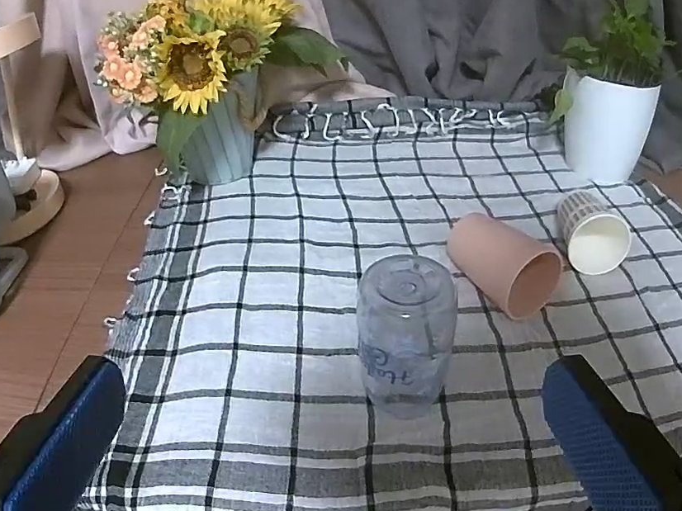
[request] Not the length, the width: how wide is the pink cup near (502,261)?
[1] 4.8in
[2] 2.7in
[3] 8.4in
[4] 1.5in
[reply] [2] 2.7in
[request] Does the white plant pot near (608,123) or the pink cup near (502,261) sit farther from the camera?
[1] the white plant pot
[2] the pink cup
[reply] [1] the white plant pot
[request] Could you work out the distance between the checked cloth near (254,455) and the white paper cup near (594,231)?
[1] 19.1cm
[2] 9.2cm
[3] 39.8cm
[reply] [3] 39.8cm
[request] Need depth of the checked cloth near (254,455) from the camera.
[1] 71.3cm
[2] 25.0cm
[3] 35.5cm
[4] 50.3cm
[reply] [3] 35.5cm
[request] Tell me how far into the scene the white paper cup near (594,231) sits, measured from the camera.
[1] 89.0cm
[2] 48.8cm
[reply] [2] 48.8cm
